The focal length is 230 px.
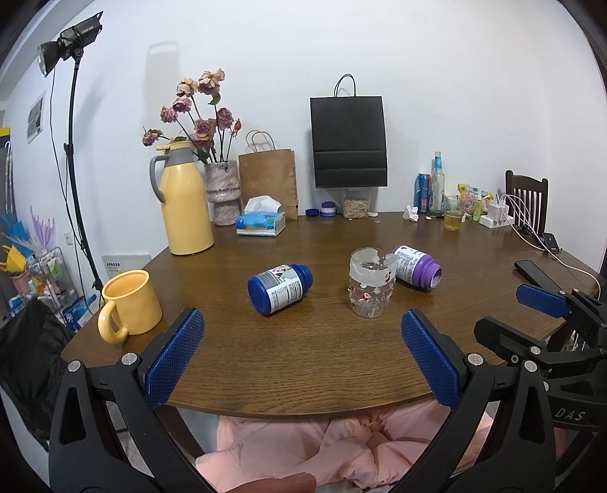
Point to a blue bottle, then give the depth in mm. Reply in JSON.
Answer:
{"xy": [280, 288], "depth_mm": 335}

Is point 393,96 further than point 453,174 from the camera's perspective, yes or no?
No

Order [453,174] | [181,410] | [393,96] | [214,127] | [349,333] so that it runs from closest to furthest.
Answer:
1. [181,410]
2. [349,333]
3. [214,127]
4. [393,96]
5. [453,174]

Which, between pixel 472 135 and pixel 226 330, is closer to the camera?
pixel 226 330

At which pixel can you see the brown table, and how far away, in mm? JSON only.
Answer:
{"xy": [304, 360], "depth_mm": 262}

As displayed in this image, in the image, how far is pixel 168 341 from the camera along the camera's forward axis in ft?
0.248

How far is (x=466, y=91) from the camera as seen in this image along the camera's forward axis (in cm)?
70.5

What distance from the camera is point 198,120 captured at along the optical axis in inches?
24.30

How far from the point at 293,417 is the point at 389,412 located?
210 millimetres

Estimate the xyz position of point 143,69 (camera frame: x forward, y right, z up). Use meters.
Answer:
(0.673, -0.733, 0.799)

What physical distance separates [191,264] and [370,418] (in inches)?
20.38

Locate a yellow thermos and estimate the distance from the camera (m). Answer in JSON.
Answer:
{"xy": [186, 201], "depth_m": 0.552}

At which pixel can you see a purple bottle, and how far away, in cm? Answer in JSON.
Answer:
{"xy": [416, 267], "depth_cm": 36.7}

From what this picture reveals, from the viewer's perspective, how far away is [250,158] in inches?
32.09

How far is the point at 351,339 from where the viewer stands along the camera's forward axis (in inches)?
11.50

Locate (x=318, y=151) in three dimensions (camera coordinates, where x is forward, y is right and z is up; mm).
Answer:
(742, 59, 298)

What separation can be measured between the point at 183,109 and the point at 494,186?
1.396 meters

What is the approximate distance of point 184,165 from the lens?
54.6 centimetres

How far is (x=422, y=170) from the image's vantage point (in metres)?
0.863

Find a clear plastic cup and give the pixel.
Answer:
[372,283]

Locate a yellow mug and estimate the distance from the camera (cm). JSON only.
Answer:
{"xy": [127, 307], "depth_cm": 27.1}

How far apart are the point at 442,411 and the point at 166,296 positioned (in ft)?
1.707

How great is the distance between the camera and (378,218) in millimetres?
830
